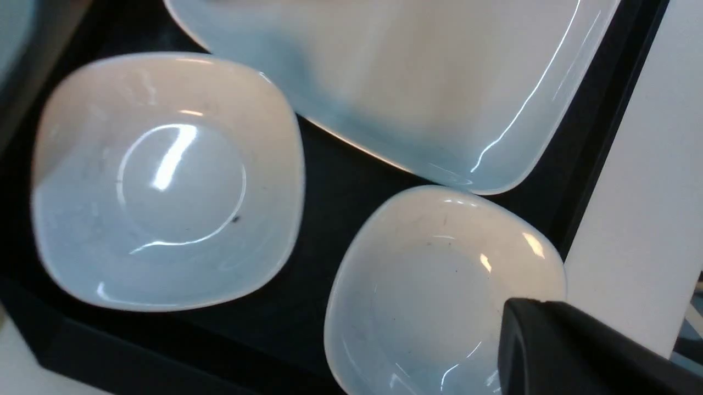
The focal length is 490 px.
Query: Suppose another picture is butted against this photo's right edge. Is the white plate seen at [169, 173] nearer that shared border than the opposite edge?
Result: No
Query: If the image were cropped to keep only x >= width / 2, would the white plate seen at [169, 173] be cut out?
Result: Yes
